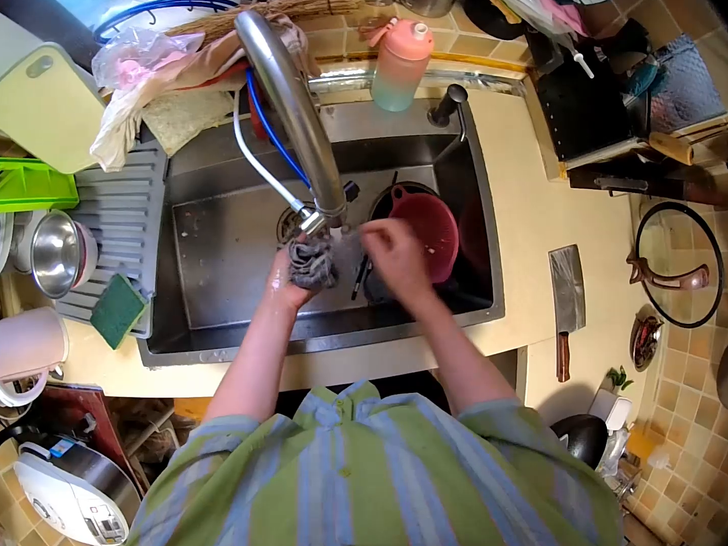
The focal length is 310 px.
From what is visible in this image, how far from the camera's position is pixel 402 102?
51.7 cm

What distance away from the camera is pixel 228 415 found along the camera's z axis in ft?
1.11

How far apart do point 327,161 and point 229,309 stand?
61.4 cm

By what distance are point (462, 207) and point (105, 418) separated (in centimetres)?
96.3

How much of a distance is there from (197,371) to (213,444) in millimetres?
293

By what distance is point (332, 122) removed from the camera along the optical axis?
1.779ft

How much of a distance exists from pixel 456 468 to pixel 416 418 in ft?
0.29

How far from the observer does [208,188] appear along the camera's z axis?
0.71m

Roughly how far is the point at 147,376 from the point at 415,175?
2.535ft

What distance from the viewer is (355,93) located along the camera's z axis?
20.56 inches

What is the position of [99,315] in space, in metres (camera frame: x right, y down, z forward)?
(-0.510, 0.083, 0.442)

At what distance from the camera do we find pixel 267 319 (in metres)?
0.43

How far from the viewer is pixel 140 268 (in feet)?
1.57

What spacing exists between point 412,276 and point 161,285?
0.57 m

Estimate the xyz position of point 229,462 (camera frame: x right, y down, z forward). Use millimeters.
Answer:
(-126, 188, 245)

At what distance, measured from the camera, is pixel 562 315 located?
0.60m

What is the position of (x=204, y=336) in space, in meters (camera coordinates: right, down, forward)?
(-0.398, 0.160, 0.700)

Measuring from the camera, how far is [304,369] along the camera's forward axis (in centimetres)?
55.3
